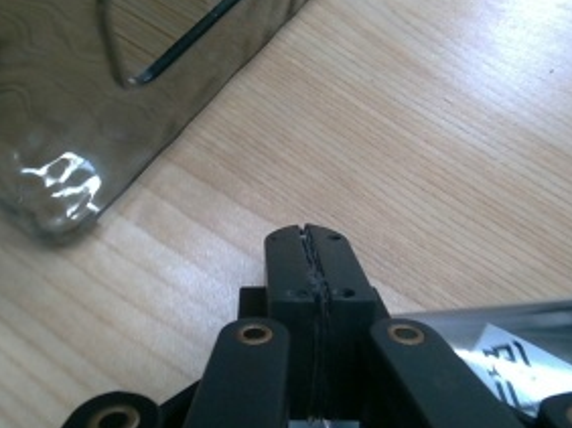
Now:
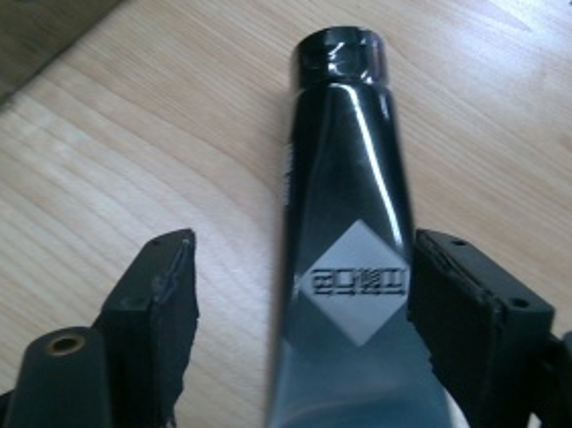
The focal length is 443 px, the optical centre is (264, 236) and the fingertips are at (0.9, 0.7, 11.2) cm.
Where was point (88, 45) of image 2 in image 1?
[199, 133]
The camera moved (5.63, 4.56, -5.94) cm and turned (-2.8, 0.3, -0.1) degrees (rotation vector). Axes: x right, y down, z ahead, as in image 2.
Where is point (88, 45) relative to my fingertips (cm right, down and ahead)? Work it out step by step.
Match in image 1: (199, 133)
Lens distortion: small
Corrected for the turn = (199, 133) rotated by (2.8, -0.3, 0.1) degrees = (196, 110)
Shift in x = 196 - 88 = 108 px
Pixels from centre = 196 - 264 = -68 px
Depth = (focal length * move right - pixels from centre * move ahead) / shift = (443 * 5.63 - (-68) * (-5.94)) / 108 = (2494.09 - 403.92) / 108 = 2090.17 / 108 = 19.4 cm
Right of the camera ~ -7.8 cm
Down from the camera ~ -8.5 cm
From the fingertips = (right, down, depth) - fingertips = (-7.8, -8.5, 19.4) - (0.9, 0.7, 11.2) = (-8.7, -9.2, 8.2) cm
Is that point where the fingertips would close? no
